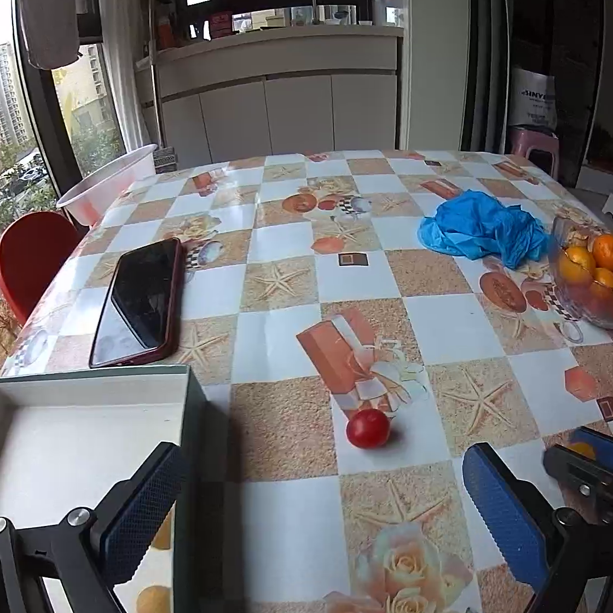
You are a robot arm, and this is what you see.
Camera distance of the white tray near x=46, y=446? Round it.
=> Approx. 17 cm
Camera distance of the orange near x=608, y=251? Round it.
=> Approx. 22 cm
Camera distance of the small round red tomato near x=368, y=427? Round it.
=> Approx. 17 cm
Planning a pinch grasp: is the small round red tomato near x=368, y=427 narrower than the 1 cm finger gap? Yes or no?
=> No
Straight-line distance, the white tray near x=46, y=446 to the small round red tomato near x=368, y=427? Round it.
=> Approx. 23 cm
